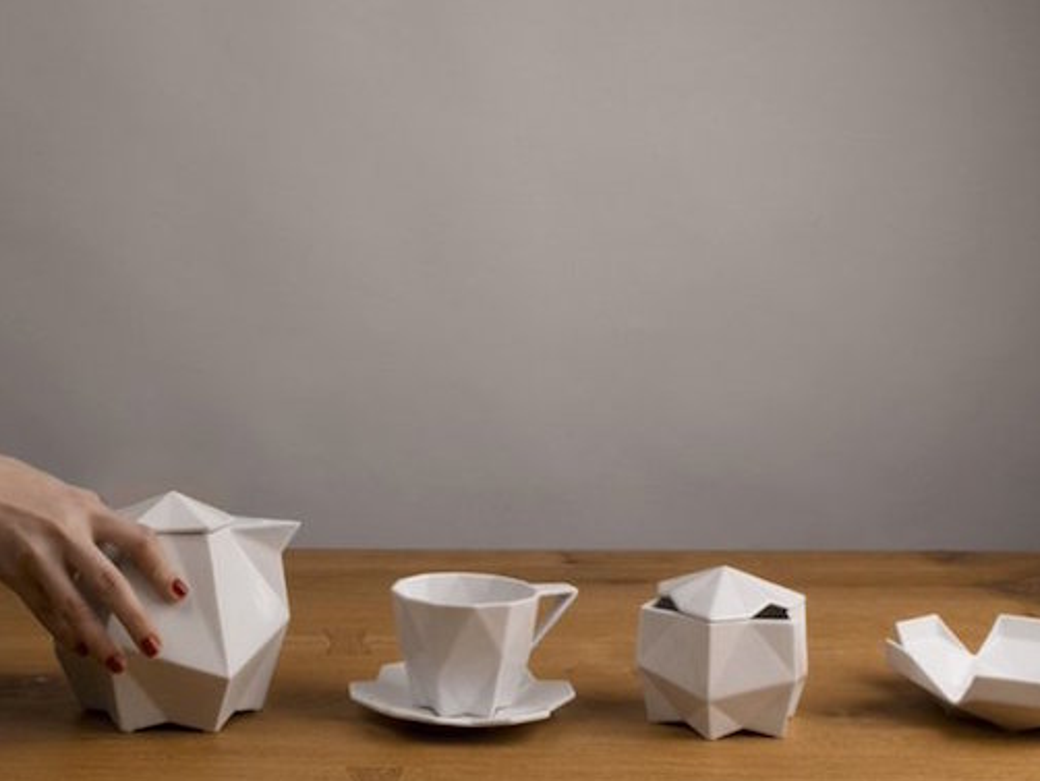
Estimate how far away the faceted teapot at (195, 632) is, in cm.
99.5
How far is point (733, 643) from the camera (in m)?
0.981
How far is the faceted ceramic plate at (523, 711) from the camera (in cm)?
101.3
